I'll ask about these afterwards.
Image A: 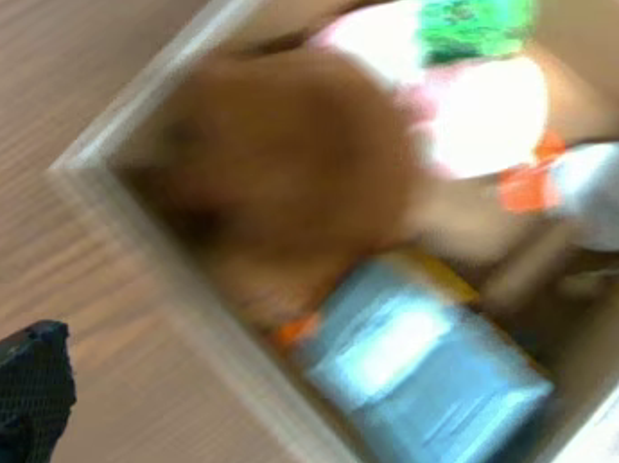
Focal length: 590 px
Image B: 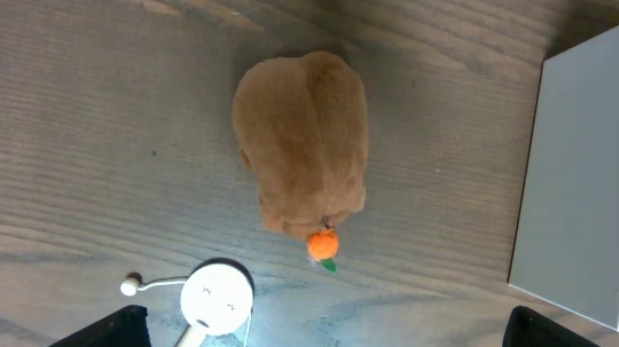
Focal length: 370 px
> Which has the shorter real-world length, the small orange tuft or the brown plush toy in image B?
small orange tuft
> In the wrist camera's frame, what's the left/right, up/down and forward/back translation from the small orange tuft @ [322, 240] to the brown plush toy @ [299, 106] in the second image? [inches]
0.5 to the left, then 3.0 up, then 1.5 back
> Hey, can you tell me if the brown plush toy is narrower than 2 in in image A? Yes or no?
no
